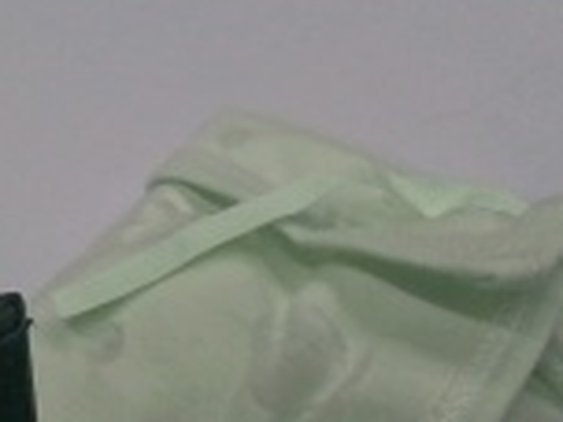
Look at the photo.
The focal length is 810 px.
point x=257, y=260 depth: 14.5 centimeters
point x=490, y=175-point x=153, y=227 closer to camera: point x=153, y=227
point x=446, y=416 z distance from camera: 11.9 centimeters
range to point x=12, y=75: 23.1 centimeters
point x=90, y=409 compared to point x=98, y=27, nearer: point x=90, y=409
